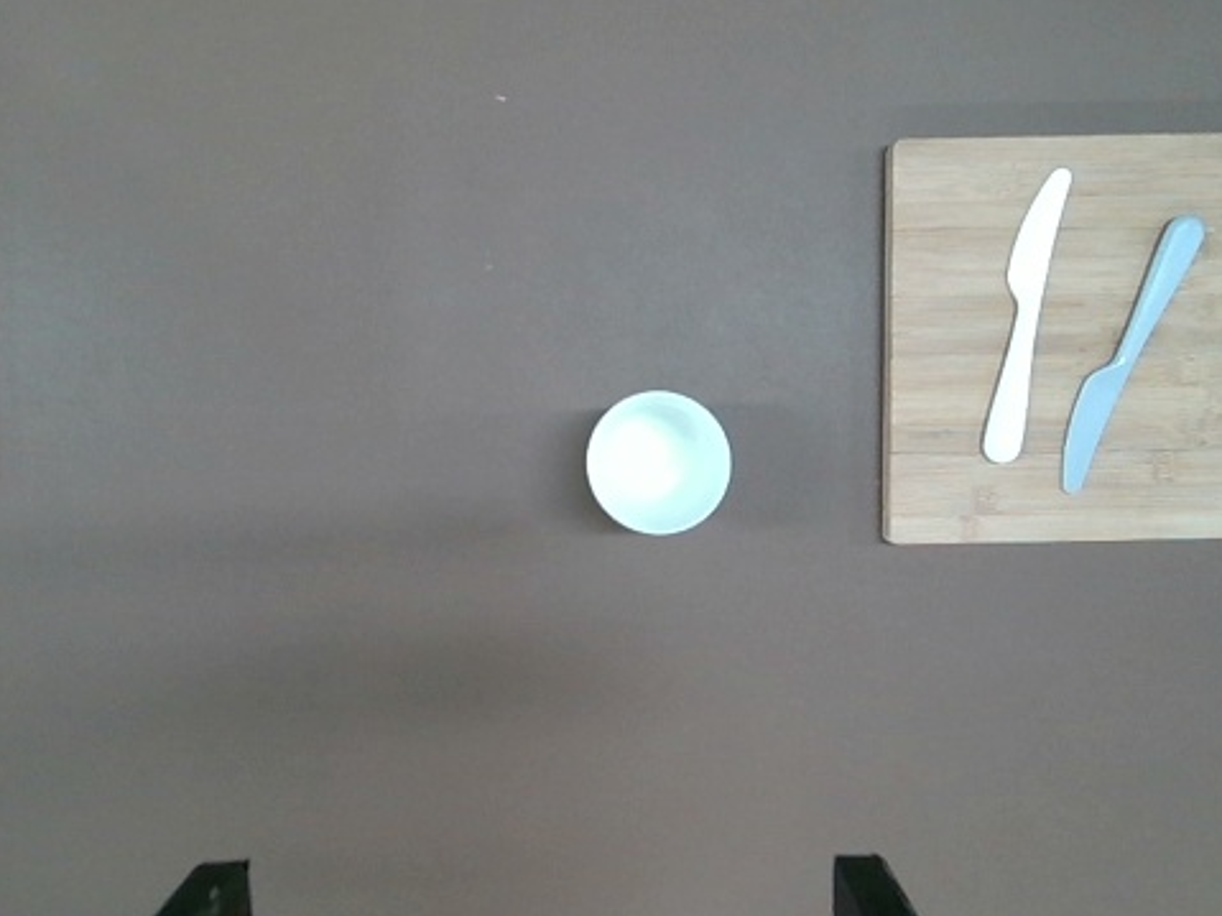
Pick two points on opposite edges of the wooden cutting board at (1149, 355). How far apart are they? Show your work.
Real span: about 23.9 cm
Endpoints: (1146, 136), (1152, 540)
Span in pixels = sqrt((1152 - 1146)^2 + (540 - 136)^2) = 404 px
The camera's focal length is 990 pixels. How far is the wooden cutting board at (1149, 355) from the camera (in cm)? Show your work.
Depth = focal length * real span / span in pixels = 990 * 23.9 / 404 = 58.6 cm
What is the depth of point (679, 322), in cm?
59.9
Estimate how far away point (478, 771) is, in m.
0.631
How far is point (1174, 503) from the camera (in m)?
0.599
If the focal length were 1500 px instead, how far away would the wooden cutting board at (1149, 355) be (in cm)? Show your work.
Depth = focal length * real span / span in pixels = 1500 * 23.9 / 404 = 88.7 cm
